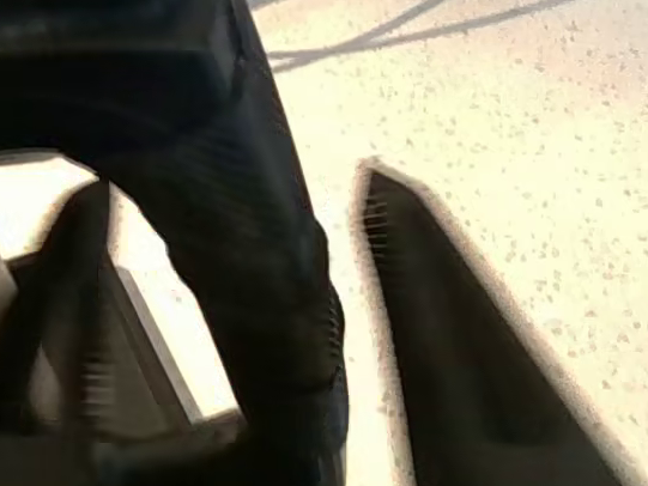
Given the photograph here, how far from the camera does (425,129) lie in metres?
0.375

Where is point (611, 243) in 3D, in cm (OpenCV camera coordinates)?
(10.8, 0.0, 32.3)

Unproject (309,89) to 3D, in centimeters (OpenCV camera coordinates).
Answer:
(-0.9, -7.9, 39.8)

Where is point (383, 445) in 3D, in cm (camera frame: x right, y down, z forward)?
(1.8, 6.4, 25.3)

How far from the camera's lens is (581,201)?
340 mm

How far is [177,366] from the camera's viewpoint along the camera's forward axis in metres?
0.261

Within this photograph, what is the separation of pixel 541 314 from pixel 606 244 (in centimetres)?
4.7

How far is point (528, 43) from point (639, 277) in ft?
0.548

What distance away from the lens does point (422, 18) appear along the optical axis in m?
0.449

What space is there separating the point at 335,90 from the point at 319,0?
0.095 metres

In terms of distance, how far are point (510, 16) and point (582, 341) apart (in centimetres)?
22.8

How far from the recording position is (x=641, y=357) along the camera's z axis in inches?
11.17

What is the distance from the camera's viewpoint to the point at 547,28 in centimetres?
43.8

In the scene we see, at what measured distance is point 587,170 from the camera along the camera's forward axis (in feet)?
1.163

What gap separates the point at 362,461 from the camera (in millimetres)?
248

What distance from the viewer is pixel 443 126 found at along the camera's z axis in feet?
1.236
